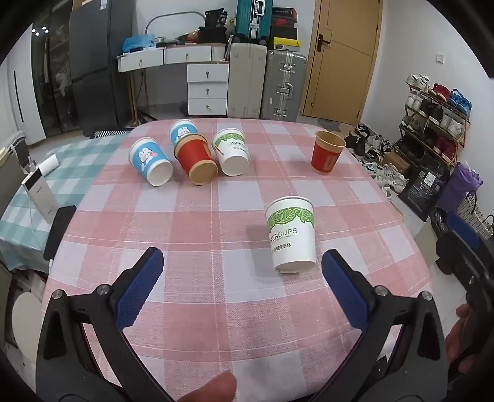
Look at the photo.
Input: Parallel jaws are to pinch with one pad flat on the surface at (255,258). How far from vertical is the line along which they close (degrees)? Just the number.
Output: 0
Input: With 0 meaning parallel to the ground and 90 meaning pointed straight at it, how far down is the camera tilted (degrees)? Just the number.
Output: 45
